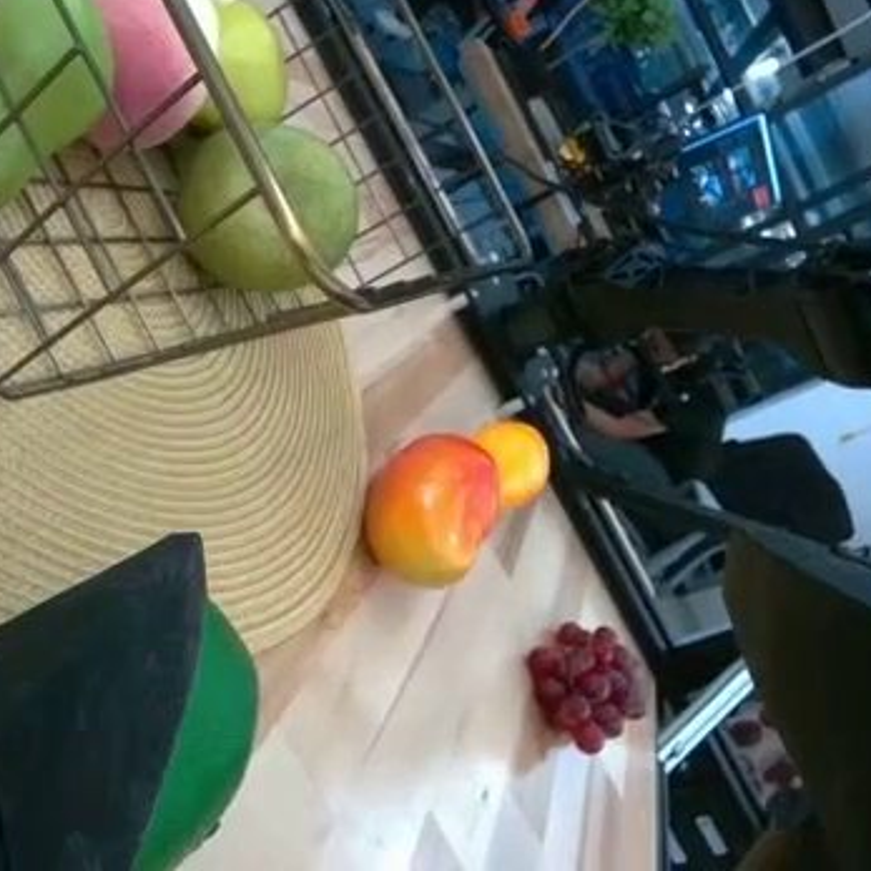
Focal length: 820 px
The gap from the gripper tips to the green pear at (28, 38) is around 203 mm.
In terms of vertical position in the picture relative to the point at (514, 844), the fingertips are further up.
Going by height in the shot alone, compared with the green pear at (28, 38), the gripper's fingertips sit lower.
